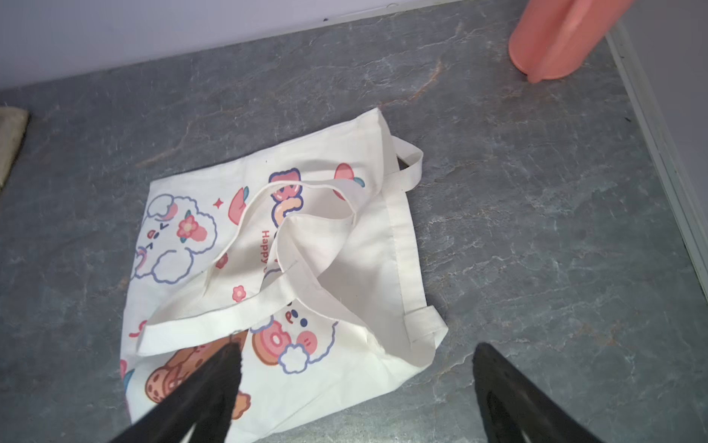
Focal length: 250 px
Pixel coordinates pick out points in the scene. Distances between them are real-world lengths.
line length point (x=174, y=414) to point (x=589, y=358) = 35.6 cm.
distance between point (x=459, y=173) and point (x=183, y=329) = 34.6 cm.
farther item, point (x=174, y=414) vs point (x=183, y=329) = Point (x=183, y=329).
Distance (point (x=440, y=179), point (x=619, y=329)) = 23.2 cm.
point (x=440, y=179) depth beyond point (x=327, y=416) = 4.3 cm.
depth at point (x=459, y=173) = 32.4 cm.
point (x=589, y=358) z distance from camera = 26.1 cm.
